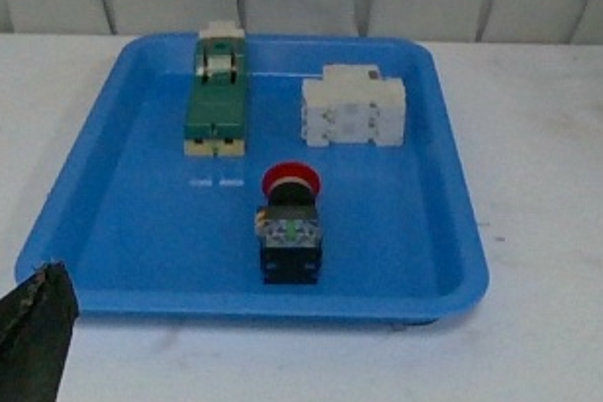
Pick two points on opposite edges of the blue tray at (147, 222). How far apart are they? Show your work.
Physical size: about 26.1 cm
Opposite edges: (62, 172), (465, 182)
Size in pixels = sqrt((465 - 62)^2 + (182 - 172)^2) = 403 px
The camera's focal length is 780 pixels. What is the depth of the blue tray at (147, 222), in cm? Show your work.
Distance = focal length * physical size / size in pixels = 780 * 26.1 / 403 = 50.5 cm
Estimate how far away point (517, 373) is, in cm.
41.4
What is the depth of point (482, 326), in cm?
44.2
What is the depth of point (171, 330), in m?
0.44
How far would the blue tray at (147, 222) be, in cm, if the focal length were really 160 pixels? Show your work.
Distance = focal length * physical size / size in pixels = 160 * 26.1 / 403 = 10.4 cm
